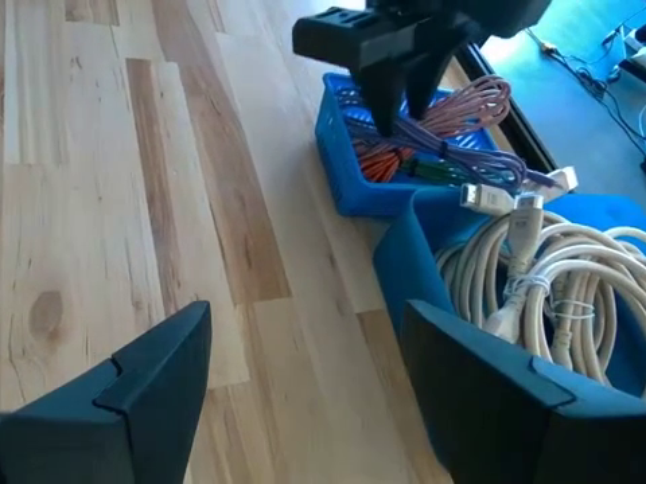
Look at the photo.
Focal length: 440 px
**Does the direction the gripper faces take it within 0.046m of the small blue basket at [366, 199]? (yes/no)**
No

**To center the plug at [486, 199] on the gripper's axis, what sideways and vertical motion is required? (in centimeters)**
Right by 13.8cm / down by 2.4cm

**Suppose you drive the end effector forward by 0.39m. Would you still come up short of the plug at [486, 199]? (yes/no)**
No

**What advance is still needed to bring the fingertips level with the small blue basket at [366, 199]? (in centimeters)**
Approximately 22.2cm

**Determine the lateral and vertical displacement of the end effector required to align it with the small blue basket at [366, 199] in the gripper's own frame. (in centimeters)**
Right by 5.9cm / down by 3.1cm

